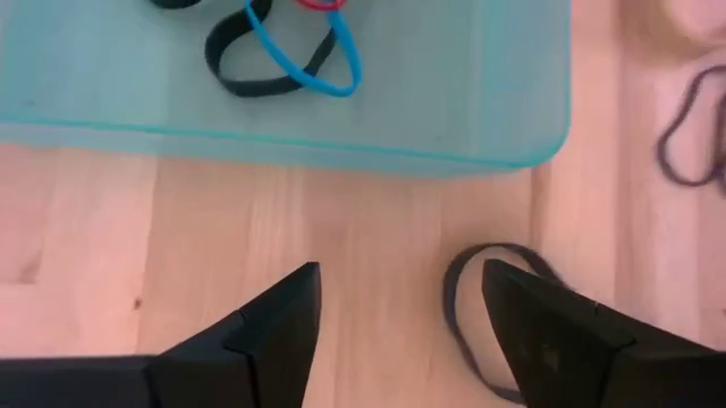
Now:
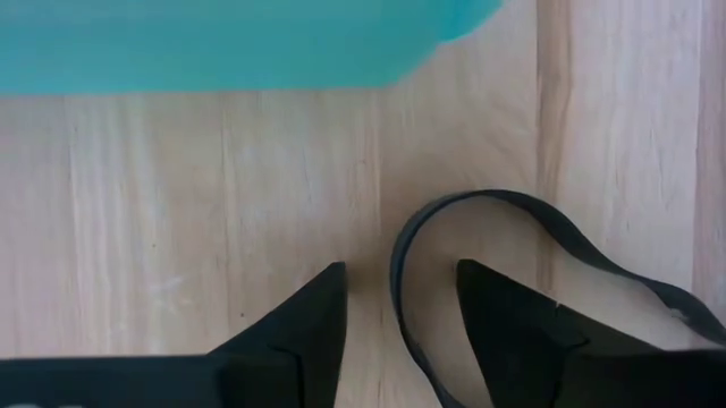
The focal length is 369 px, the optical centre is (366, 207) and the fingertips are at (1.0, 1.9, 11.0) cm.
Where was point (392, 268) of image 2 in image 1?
[445, 289]
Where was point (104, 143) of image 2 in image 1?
[276, 193]
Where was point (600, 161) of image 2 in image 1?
[564, 232]
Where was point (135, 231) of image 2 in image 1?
[288, 247]
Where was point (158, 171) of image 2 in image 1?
[307, 212]
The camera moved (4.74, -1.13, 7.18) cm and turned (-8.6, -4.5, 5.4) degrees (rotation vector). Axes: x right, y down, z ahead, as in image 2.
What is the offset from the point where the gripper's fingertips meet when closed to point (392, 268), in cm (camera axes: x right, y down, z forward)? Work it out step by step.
Same point in image 1: (445, 289)
Lens distortion: small
With the camera's turn undone = (445, 289) rotated by (8.6, 4.5, -5.4) degrees = (479, 224)
Shift in x = 479 - 392 = 87 px
Pixels from centre = 479 - 366 = 113 px
Depth = (focal length × move right - pixels from centre × move ahead) / shift = (369 × 4.74 - 113 × 7.18) / 87 = (1749.06 - 811.34) / 87 = 937.72 / 87 = 10.8 cm
Right of the camera = (x - centre x) × depth / focal length = (392 - 366) × 10.8 / 369 = 0.8 cm
Down from the camera = (y - centre y) × depth / focal length = (268 - 207) × 10.8 / 369 = 1.8 cm
From the fingertips = (right, down, depth) - fingertips = (0.8, 1.8, 10.8) - (1.0, 1.9, 11.0) = (-0.2, -0.1, -0.2) cm
Would the fingertips close on that exact spot? yes
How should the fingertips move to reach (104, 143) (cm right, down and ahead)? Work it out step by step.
Same point in image 1: (276, 193)
Lens distortion: small
With the camera's turn undone = (276, 193) rotated by (8.6, 4.5, -5.4) degrees = (302, 145)
Shift in x = 302 - 104 = 198 px
Pixels from centre = 302 - 366 = -64 px
Depth = (focal length × move right - pixels from centre × move ahead) / shift = (369 × 4.74 - (-64) × 7.18) / 198 = (1749.06 - (-459.52)) / 198 = 2208.58 / 198 = 11.2 cm
Right of the camera = (x - centre x) × depth / focal length = (104 - 366) × 11.2 / 369 = -8.0 cm
Down from the camera = (y - centre y) × depth / focal length = (143 - 207) × 11.2 / 369 = -1.9 cm
From the fingertips = (right, down, depth) - fingertips = (-8.0, -1.9, 11.2) - (1.0, 1.9, 11.0) = (-9.0, -3.8, 0.2) cm
Would the fingertips close on that exact spot? no
